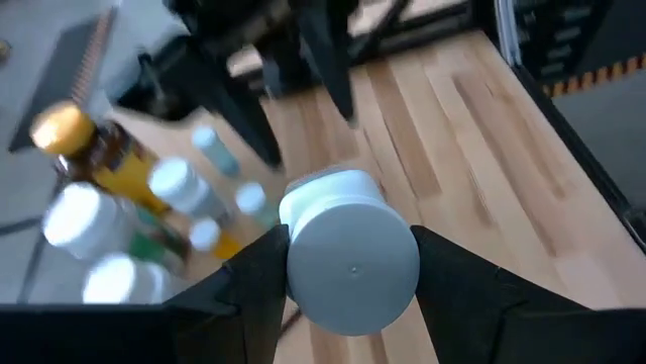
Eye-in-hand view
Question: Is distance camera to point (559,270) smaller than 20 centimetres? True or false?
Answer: false

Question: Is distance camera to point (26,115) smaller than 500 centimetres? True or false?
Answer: true

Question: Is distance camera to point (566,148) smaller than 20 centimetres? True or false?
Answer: false

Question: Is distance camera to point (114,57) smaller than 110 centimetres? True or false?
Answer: false

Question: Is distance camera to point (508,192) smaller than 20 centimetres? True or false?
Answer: false

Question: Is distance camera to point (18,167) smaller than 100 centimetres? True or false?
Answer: false

